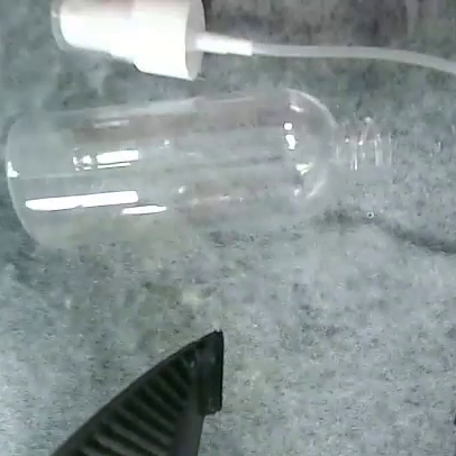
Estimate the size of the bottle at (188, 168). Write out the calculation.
Real span: about 13.8 cm
Edge pixels: (9, 185), (383, 150)
Span in pixels = sqrt((383 - 9)^2 + (185 - 150)^2) = 376 px
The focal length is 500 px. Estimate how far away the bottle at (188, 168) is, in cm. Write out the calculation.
Distance = focal length * real span / span in pixels = 500 * 13.8 / 376 = 18.4 cm
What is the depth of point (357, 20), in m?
0.165
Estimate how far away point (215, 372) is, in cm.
12.1
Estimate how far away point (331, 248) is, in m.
0.193
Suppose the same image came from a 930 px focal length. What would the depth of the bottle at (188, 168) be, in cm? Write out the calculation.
Distance = focal length * real span / span in pixels = 930 * 13.8 / 376 = 34.1 cm
